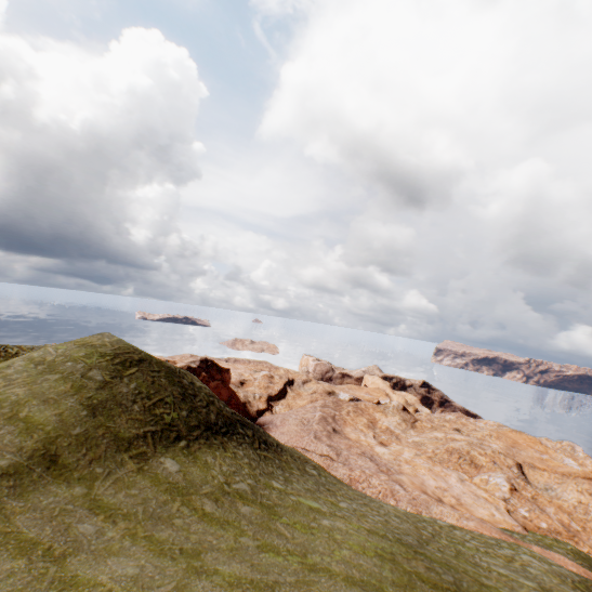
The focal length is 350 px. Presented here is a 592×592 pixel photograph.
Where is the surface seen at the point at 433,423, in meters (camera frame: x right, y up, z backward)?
(23.51, -22.41, -59.82)

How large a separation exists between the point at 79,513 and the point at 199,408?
36.3ft

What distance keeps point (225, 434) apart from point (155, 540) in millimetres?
11114

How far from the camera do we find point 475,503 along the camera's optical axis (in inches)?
1232

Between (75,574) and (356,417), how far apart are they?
45852mm

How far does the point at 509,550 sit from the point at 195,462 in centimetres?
2081

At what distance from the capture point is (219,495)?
1723 cm

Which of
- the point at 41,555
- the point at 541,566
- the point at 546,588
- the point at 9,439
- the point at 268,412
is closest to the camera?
the point at 41,555

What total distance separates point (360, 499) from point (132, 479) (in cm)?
1759

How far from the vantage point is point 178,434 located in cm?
2047

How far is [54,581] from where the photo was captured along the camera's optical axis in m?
9.75

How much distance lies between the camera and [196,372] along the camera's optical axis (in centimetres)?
3945

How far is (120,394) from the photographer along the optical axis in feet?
67.1

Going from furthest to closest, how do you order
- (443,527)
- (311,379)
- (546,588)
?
(311,379), (443,527), (546,588)

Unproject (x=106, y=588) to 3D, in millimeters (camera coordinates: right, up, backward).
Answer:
(-5488, -8532, -9800)

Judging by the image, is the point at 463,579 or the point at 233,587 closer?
the point at 233,587

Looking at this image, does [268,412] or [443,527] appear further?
[268,412]

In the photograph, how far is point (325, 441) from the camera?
129 feet

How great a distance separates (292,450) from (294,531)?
19688 millimetres

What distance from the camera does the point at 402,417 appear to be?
56058mm

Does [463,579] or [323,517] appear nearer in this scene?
[463,579]

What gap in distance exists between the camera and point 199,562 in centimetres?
1181

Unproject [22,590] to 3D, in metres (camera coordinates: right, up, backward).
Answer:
(-7.49, -8.12, -9.20)
